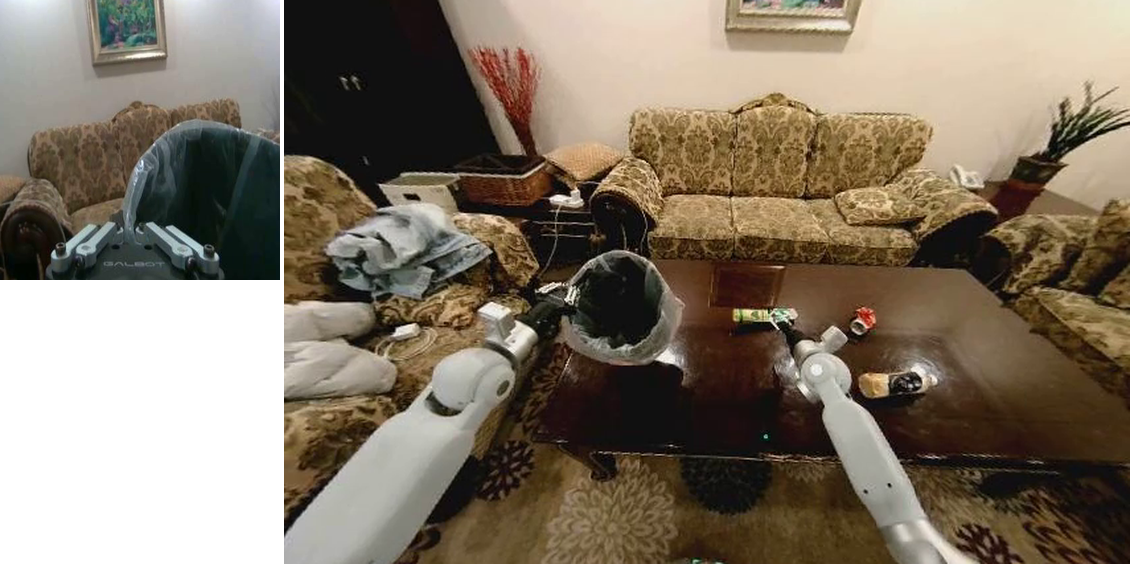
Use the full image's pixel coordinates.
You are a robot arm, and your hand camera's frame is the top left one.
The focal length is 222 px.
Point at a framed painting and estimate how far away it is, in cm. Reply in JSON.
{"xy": [126, 18], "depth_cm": 221.1}
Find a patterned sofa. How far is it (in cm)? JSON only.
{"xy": [92, 160], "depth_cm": 182.9}
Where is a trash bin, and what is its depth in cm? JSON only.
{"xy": [249, 213], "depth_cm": 29.1}
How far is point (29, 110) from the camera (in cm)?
200.7
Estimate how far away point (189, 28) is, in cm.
241.0
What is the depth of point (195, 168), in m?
0.324
